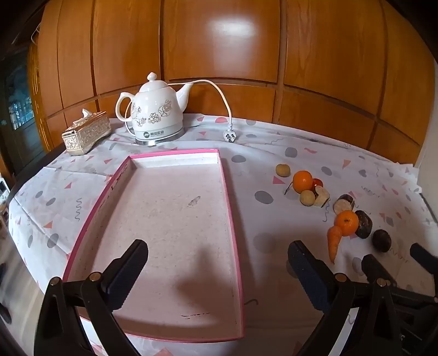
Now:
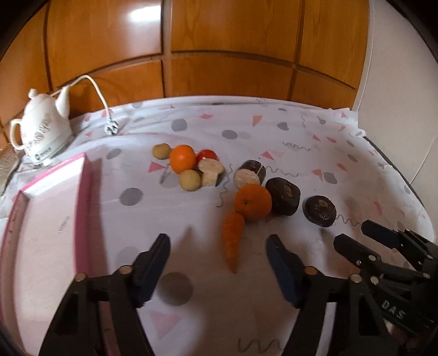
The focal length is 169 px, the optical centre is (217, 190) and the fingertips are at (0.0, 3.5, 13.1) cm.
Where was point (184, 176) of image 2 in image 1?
[306, 194]
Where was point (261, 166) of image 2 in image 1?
[352, 200]
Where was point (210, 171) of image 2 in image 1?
[322, 195]
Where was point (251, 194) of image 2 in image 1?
[350, 216]
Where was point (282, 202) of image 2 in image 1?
[362, 227]
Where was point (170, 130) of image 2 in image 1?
[283, 154]
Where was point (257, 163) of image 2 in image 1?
[350, 198]
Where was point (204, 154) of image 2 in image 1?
[315, 182]
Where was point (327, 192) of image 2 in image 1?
[386, 230]
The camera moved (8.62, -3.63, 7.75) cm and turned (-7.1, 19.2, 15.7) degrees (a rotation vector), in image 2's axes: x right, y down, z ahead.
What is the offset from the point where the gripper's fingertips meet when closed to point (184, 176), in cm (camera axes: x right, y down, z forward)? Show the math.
Match in image 1: (306, 194)
Lens distortion: too large to triangulate
Depth by eye ≈ 19.5 cm
Right of the camera = (x − centre x) × depth / focal length = (184 − 217) × 19.5 / 169 = -3.8 cm
Down from the camera = (y − centre y) × depth / focal length = (176 − 190) × 19.5 / 169 = -1.6 cm
Offset = (right, down, depth) − fingertips = (-3.8, -1.6, 19.5) − (0.0, 3.5, 13.1) = (-3.8, -5.1, 6.4) cm
Between the fingers? no
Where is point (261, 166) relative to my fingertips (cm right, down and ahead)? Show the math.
Match in image 1: (352, 200)
Lens distortion: too large to triangulate
Depth by eye ≈ 20.1 cm
Right of the camera ≈ 5.4 cm
Down from the camera ≈ -3.0 cm
Offset = (right, down, depth) − fingertips = (5.4, -3.0, 20.1) − (0.0, 3.5, 13.1) = (5.4, -6.5, 7.0) cm
Between the fingers? no
